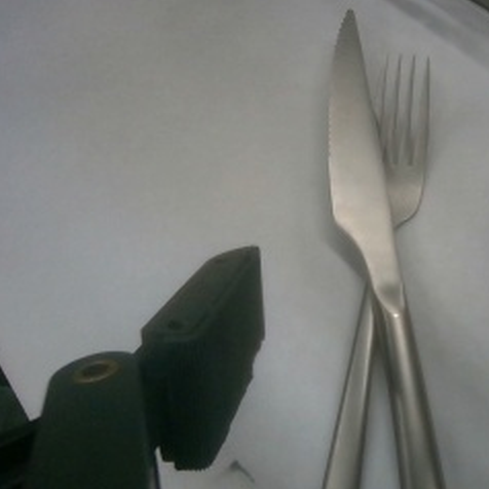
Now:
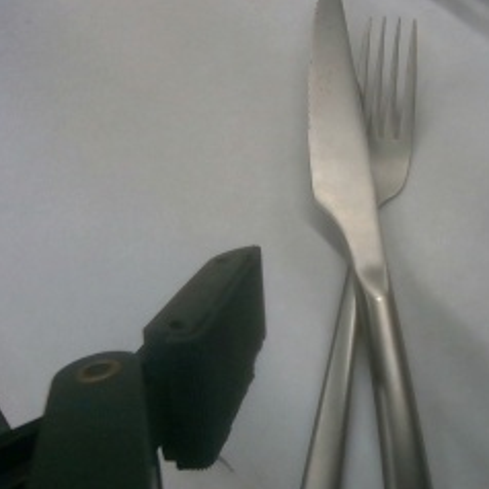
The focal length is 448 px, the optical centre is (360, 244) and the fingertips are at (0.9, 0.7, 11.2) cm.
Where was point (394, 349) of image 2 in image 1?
[410, 363]
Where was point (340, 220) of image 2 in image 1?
[358, 241]
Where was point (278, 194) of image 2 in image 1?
[297, 215]
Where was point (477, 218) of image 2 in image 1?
[487, 240]
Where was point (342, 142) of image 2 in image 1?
[359, 168]
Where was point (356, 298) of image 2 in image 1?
[374, 315]
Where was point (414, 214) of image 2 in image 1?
[427, 236]
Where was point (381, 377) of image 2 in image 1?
[397, 389]
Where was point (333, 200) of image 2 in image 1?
[352, 222]
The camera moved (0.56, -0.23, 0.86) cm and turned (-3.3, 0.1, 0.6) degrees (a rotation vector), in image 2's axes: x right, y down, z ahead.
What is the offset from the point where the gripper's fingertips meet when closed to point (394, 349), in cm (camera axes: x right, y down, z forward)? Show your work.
In image 1: (410, 363)
Lens distortion: small
Without the rotation = (410, 363) rotated by (3.3, -0.1, -0.6) degrees = (410, 335)
Parallax in x = 410 - 394 = 16 px
Pixels from centre = 410 - 360 = 50 px
Depth = (focal length × move right - pixels from centre × move ahead) / parallax = (448 × 0.56 - 50 × 0.86) / 16 = (250.88 - 43) / 16 = 207.88 / 16 = 13.0 cm
Right of the camera = (x - centre x) × depth / focal length = (394 - 360) × 13.0 / 448 = 1.0 cm
Down from the camera = (y - centre y) × depth / focal length = (349 - 244) × 13.0 / 448 = 3.0 cm
Offset = (right, down, depth) - fingertips = (1.0, 3.0, 13.0) - (0.9, 0.7, 11.2) = (0.1, 2.3, 1.8) cm
Between the fingers? no
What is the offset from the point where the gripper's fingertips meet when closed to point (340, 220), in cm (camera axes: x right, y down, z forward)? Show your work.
In image 1: (358, 241)
Lens distortion: small
Without the rotation = (358, 241) rotated by (3.3, -0.1, -0.6) degrees = (357, 215)
Parallax in x = 357 - 340 = 17 px
Pixels from centre = 357 - 360 = -3 px
Depth = (focal length × move right - pixels from centre × move ahead) / parallax = (448 × 0.56 - (-3) × 0.86) / 17 = (250.88 - (-2.58)) / 17 = 253.46 / 17 = 14.9 cm
Right of the camera = (x - centre x) × depth / focal length = (340 - 360) × 14.9 / 448 = -0.7 cm
Down from the camera = (y - centre y) × depth / focal length = (220 - 244) × 14.9 / 448 = -0.8 cm
Offset = (right, down, depth) - fingertips = (-0.7, -0.8, 14.9) - (0.9, 0.7, 11.2) = (-1.6, -1.5, 3.7) cm
Between the fingers? no
